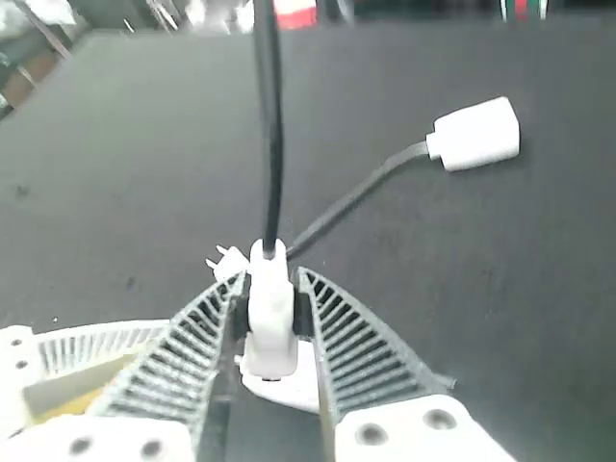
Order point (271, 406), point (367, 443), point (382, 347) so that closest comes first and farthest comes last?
point (367, 443) < point (382, 347) < point (271, 406)

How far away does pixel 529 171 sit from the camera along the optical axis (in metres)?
0.28

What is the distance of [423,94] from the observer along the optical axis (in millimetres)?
350

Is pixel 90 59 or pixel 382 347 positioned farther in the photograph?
pixel 90 59

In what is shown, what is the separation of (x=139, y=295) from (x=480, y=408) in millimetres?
239

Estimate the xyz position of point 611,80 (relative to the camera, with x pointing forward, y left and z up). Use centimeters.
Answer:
(29.7, -21.1, 9.8)

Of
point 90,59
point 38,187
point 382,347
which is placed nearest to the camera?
point 382,347

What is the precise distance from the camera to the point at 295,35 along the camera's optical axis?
0.47 m

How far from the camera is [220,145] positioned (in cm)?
40.0

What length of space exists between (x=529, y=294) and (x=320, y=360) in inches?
7.14

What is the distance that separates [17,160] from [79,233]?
7.85 inches

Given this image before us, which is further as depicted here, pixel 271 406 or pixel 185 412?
pixel 271 406

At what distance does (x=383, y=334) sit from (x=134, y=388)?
53mm

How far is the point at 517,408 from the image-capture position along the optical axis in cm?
20.7

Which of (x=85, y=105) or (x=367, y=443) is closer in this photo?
(x=367, y=443)

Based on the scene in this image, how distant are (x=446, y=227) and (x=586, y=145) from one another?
10.2 cm

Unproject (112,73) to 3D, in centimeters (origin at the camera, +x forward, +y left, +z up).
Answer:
(56.5, 24.5, 19.4)

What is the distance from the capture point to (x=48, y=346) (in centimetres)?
15.5

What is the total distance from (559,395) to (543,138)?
16.5 cm

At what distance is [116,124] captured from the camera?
48.4cm

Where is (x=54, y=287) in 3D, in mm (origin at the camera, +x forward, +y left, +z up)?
(361, 204, -52)

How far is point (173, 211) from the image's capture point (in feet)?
1.21

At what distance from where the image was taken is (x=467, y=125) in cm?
29.1
